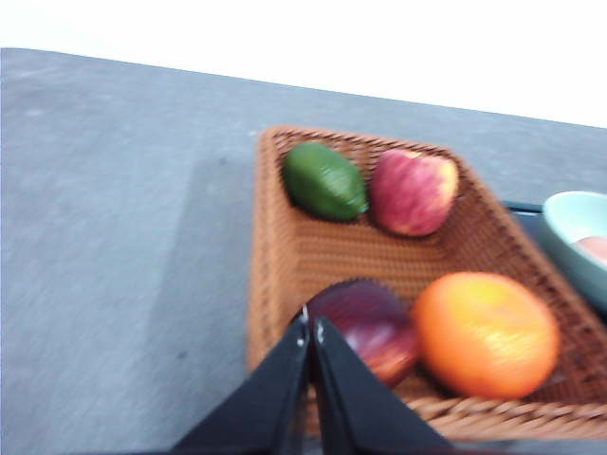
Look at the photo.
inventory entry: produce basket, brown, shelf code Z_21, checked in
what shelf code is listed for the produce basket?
the shelf code listed is Z_21.
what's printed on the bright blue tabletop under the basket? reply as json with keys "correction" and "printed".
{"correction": "the tabletop is grey, not bright blue", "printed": null}
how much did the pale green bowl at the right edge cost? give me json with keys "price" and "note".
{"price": null, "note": "can't tell the price from a photo"}
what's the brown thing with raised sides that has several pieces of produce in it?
it's a brown basket or tray.
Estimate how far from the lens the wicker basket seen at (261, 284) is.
227 millimeters
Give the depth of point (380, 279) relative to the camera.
329 millimeters
